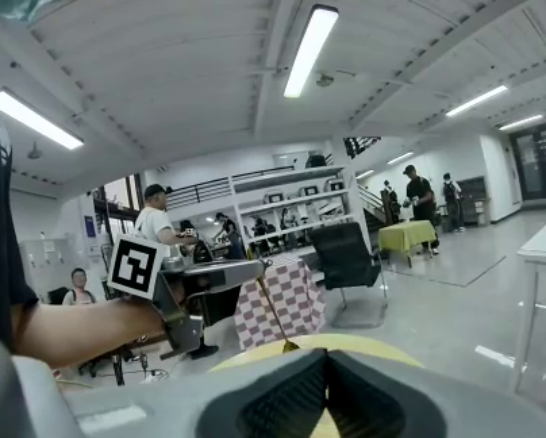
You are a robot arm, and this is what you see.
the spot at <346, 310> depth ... 2.0 meters
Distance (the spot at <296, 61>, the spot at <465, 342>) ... 2.8 meters
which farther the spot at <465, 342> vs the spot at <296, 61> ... the spot at <296, 61>
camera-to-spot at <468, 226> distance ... 3.7 meters
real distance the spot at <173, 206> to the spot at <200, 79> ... 4.0 meters
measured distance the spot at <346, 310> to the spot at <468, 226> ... 4.5 meters
